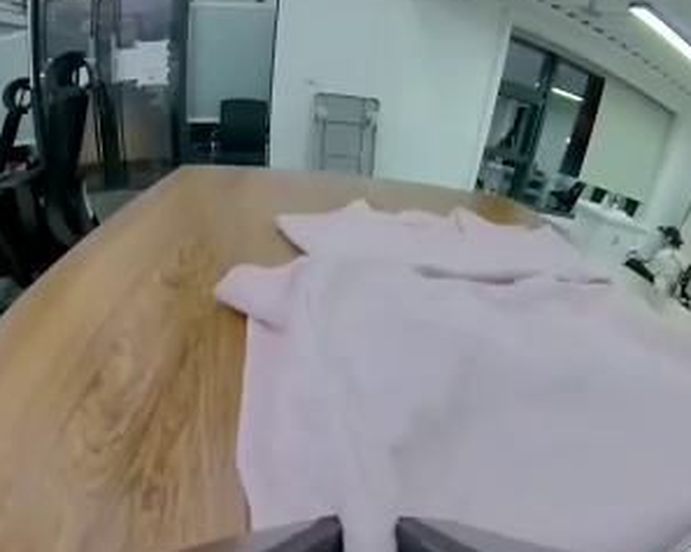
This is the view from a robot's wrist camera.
Prompt: Length of the straight line joining the spot at (x=184, y=487) and the spot at (x=331, y=103)? [meters]
Response: Just about 3.85 m.

Prompt: What's the distance from my viewpoint to the spot at (x=457, y=59)? [meters]
Response: I'd say 3.56 m.

Prompt: Tell me the distance from the viewpoint to the spot at (x=529, y=96). [meters]
Response: It's about 4.12 m away.

Prompt: Determine whether the spot at (x=215, y=43) or the spot at (x=184, y=487) is closer to the camera.
Response: The nearer one is the spot at (x=184, y=487).

Prompt: Not the pixel distance, the real one: how far is the spot at (x=215, y=43) from the spot at (x=440, y=96)? [meters]
Response: Best guess: 2.43 m.

Prompt: How far into the scene is the spot at (x=361, y=143), counting from the camera? [meters]
Response: Roughly 3.69 m.

Prompt: How far is the spot at (x=361, y=143) to the spot at (x=529, y=96)? [meters]
Response: Straight line: 2.40 m.

